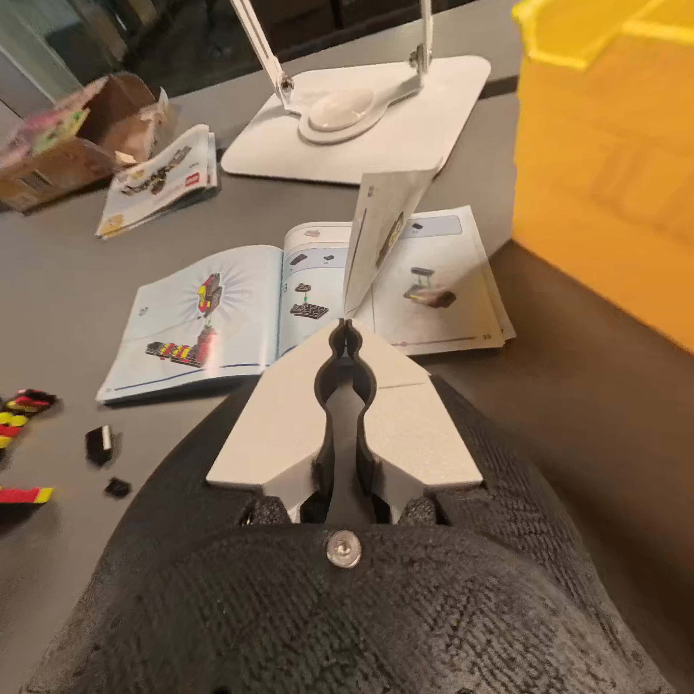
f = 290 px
**the depth at the spot at 191,207? Answer in cm.**
28.1

**How much distance lies between the spot at 478,431 and the spot at 576,122, point to point? Answer in cm.**
11.0

**I'm trying to figure out if the spot at 77,81 or the spot at 292,4 is closer to the camera. Which?**
spot at 292,4

**What is the depth separation between the spot at 478,431 and the spot at 468,361, the farther of the two? Answer in cm.**
7.4

**Does the spot at 576,122 sit beyond the 5 centimetres mark from the camera? (yes/no)**
Yes.

**For this image, determine the depth of the spot at 673,667. Answer in cm.**
9.2

**The spot at 191,207 is how far from the spot at 673,667? Answer in cm.**
39.5

